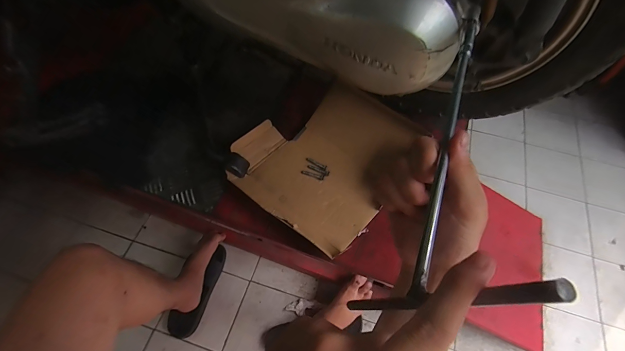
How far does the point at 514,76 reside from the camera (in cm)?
44.4

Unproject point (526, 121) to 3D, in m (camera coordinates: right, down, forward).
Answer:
(0.801, -0.202, 1.166)

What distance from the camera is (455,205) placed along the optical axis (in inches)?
8.69

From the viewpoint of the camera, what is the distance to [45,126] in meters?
0.511

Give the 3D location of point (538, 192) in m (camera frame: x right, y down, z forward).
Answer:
(0.753, 0.056, 1.036)

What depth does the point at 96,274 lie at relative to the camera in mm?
399

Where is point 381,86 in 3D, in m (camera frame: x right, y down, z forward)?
(0.080, -0.103, 0.360)

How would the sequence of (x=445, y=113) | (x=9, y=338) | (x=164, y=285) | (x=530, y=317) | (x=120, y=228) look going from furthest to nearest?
(x=120, y=228)
(x=530, y=317)
(x=164, y=285)
(x=445, y=113)
(x=9, y=338)

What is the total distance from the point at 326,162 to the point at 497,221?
0.668 metres

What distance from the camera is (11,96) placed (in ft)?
1.351

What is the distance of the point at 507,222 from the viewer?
951 millimetres

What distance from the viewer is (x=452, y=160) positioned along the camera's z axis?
224 millimetres

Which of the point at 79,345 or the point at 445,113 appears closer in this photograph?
the point at 79,345

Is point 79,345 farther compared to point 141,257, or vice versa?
point 141,257

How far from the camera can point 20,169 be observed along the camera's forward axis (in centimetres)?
96.0

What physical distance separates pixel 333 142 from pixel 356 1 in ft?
0.925

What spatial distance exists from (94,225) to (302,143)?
77.8 centimetres

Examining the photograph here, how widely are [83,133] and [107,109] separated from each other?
0.193ft

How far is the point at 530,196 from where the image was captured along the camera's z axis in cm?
103.3

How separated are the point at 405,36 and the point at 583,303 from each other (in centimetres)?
103.0

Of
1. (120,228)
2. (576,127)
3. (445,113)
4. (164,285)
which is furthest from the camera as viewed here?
(576,127)

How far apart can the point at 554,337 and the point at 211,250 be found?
95.4 centimetres

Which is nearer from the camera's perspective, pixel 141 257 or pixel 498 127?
pixel 141 257
